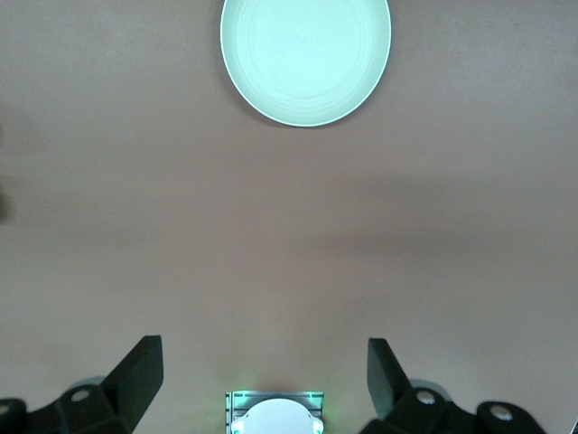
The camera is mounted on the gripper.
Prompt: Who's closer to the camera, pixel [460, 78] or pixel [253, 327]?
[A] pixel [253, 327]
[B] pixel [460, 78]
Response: [B] pixel [460, 78]

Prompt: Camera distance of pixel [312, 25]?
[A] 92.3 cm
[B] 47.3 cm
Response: [B] 47.3 cm

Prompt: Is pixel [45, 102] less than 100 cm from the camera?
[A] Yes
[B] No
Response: [A] Yes

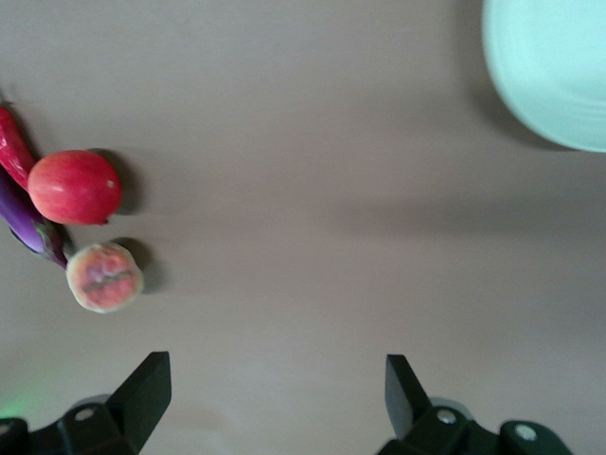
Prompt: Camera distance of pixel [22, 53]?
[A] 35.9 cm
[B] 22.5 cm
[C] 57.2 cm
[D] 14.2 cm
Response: [A] 35.9 cm

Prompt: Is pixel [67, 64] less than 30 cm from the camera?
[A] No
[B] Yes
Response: [A] No

